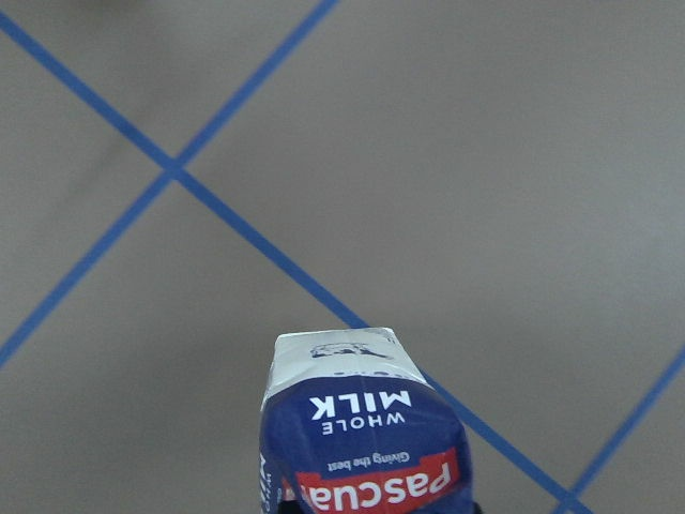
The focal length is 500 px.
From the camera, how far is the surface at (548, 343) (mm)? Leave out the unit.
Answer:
384
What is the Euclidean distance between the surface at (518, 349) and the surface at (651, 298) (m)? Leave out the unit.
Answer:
0.116
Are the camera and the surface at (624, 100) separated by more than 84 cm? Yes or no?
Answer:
No
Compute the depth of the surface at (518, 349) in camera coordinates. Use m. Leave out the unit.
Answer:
0.382
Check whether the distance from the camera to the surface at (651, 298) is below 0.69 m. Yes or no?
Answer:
Yes
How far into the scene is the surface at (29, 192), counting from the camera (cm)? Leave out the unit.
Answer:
35.2
